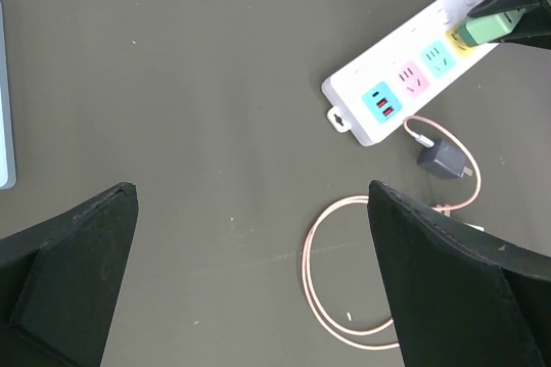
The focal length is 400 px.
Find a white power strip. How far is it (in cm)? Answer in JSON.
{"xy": [401, 74], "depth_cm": 39.7}
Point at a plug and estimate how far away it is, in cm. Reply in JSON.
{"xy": [444, 159], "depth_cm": 39.3}
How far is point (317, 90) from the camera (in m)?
0.41
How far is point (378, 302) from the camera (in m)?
0.38
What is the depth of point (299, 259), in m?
0.37
